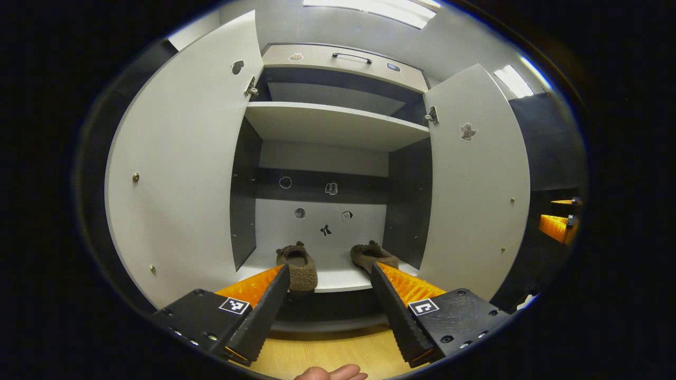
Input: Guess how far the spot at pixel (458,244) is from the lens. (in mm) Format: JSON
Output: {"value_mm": 282}
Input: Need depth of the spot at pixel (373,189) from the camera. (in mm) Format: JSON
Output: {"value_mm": 638}
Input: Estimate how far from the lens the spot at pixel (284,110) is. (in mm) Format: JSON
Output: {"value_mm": 336}
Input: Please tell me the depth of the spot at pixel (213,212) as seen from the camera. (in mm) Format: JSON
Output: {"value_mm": 221}
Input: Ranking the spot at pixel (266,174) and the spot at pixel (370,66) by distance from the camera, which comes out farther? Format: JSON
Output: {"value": "spot at pixel (266,174)"}
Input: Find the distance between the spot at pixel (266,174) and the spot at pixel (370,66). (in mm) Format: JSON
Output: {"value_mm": 536}
